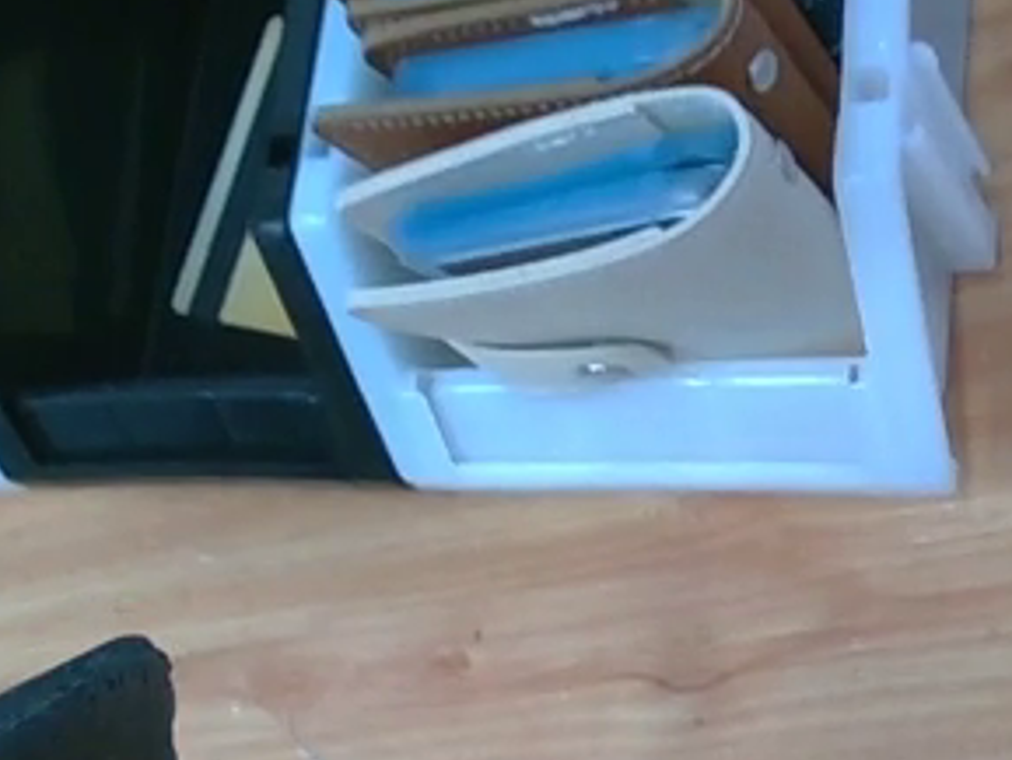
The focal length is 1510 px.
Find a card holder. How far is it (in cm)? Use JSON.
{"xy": [600, 22], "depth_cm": 24.1}
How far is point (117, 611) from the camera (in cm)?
39.4
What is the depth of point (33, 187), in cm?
37.1
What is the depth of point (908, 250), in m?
0.247
